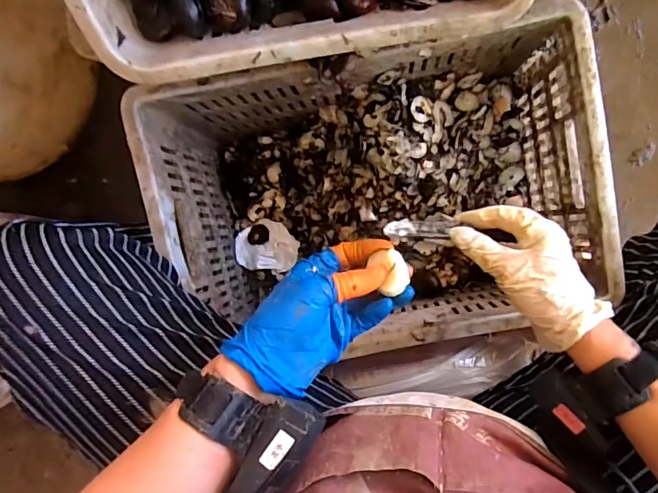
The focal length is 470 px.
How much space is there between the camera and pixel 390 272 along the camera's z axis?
1.160ft

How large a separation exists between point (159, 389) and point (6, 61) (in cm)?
43.6

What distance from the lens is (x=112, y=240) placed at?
43.7 cm

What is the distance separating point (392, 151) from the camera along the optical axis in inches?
22.06

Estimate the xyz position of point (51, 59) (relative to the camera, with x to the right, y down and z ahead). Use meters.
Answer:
(-0.351, -0.237, 0.665)

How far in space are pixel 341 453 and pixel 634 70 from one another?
69.2 centimetres

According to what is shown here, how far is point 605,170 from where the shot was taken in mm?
457

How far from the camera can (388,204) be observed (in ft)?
1.97

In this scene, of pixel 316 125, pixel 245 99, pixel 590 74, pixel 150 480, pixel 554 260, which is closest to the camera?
pixel 150 480

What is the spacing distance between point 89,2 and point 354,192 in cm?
34.0

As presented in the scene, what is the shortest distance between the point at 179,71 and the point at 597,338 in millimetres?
387

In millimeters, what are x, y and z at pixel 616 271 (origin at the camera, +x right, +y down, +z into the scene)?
(295, 25, 461)

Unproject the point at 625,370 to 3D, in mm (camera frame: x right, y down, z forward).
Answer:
(207, 86, 308)

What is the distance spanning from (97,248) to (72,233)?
0.02 metres

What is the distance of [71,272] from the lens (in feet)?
1.29

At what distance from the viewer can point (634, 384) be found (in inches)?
12.02

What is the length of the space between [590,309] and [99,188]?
0.75 meters

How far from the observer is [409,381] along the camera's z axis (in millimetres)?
506

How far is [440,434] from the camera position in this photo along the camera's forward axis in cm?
32.9

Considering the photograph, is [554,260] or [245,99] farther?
[245,99]

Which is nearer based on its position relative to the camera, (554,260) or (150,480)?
(150,480)

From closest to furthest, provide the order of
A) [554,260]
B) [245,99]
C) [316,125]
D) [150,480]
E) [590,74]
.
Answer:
[150,480] < [554,260] < [590,74] < [245,99] < [316,125]

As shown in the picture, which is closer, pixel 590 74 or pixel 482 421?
pixel 482 421
